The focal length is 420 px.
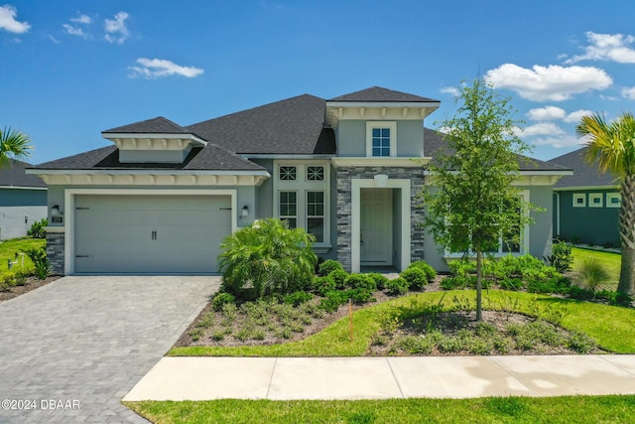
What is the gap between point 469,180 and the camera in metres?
8.33

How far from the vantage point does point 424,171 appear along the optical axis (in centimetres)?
1317

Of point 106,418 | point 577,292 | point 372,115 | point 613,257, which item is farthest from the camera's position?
point 613,257

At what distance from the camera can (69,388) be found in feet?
18.9

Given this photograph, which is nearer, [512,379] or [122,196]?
[512,379]

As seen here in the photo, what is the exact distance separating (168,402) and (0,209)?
25480 millimetres

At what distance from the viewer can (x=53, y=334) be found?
8109 mm

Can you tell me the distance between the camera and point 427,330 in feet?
26.9

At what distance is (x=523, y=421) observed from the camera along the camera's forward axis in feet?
16.1

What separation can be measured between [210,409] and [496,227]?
616 cm

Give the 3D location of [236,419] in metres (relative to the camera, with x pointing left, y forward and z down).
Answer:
(0.95, 4.95, 2.45)

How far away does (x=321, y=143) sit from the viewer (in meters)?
15.4

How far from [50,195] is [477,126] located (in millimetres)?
12940

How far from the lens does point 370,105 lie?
13.0 meters

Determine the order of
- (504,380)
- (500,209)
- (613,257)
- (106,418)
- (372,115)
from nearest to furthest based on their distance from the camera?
(106,418) → (504,380) → (500,209) → (372,115) → (613,257)

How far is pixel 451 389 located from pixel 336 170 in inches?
336

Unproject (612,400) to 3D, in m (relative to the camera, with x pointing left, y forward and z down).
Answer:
(-3.84, 5.45, 2.45)

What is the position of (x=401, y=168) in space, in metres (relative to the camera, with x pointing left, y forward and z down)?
(-2.64, 13.21, -1.38)

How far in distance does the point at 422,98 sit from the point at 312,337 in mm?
8571

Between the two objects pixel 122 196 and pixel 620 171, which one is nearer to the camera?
pixel 620 171

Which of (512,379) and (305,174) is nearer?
(512,379)

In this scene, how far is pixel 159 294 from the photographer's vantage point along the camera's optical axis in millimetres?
11180

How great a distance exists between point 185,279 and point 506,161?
9652 mm
